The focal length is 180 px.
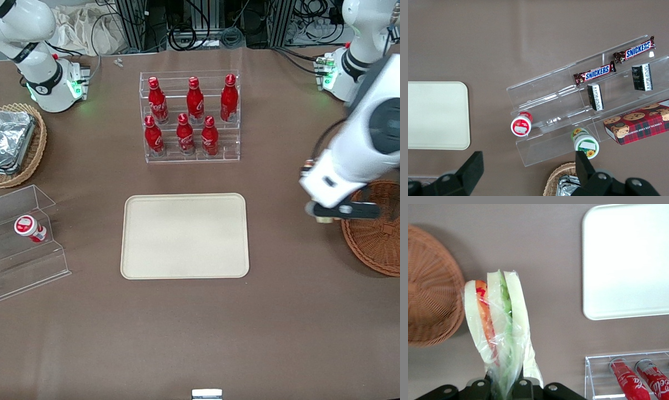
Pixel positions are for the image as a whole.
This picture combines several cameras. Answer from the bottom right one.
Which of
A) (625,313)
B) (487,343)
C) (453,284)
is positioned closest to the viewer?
(487,343)

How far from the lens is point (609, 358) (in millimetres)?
532

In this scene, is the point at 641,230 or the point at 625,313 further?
the point at 625,313

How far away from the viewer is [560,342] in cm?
51.4

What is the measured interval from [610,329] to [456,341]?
428 mm

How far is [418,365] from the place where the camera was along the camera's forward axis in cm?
53.7

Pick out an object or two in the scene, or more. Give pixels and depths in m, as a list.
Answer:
- round reddish-brown wicker basket [411,285]: 0.439 m
- sandwich [495,328]: 0.139 m
- flat cream tray [634,257]: 0.436 m

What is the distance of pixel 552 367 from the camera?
1.780ft

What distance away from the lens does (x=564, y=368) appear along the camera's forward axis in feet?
1.785

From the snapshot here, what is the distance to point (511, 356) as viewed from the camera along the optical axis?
0.423 ft

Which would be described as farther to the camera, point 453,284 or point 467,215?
point 453,284

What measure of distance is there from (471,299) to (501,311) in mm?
29

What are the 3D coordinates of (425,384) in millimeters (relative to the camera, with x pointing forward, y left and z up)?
(562, 360, -265)

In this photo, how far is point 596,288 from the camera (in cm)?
46.0

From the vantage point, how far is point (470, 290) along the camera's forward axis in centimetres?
15.9

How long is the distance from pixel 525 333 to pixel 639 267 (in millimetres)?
402

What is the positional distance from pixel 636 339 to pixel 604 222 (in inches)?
12.70

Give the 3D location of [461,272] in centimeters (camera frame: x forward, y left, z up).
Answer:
(44.3, 18.8, 7.2)
